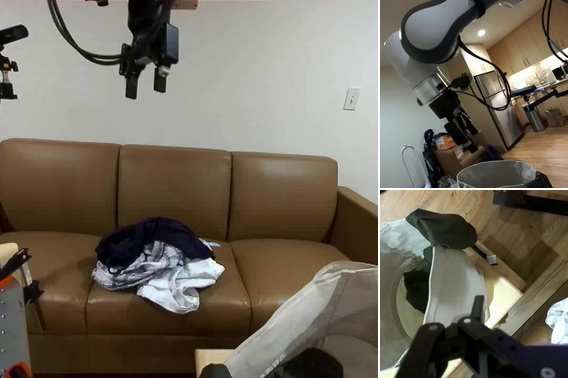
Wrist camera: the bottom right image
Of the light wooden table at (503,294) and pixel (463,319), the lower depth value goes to pixel (463,319).
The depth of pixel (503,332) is 9.6 centimetres.
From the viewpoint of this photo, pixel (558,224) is 118.3 centimetres away.
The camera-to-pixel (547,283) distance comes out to 125.0 centimetres.
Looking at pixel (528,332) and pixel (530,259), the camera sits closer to pixel (528,332).
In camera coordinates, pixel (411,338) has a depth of 101.5 centimetres.
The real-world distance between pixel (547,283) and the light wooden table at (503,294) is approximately 51.9 centimetres.
